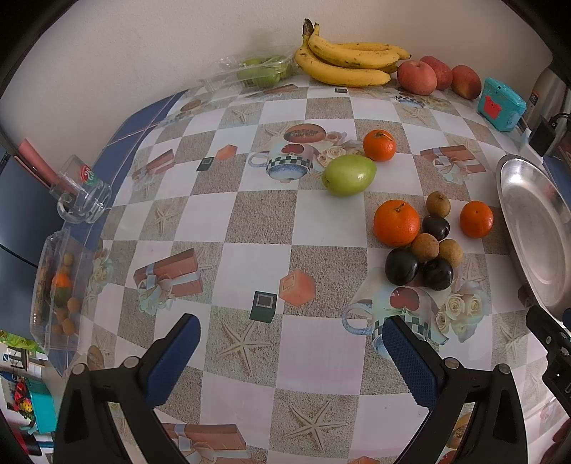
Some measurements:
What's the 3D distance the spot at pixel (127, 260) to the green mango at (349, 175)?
27.6 cm

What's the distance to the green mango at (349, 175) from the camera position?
17.7 cm

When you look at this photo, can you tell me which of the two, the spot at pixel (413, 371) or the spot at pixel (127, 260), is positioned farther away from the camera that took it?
the spot at pixel (127, 260)

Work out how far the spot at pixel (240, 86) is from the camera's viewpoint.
34.8 cm

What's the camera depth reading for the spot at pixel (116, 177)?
31.4 cm

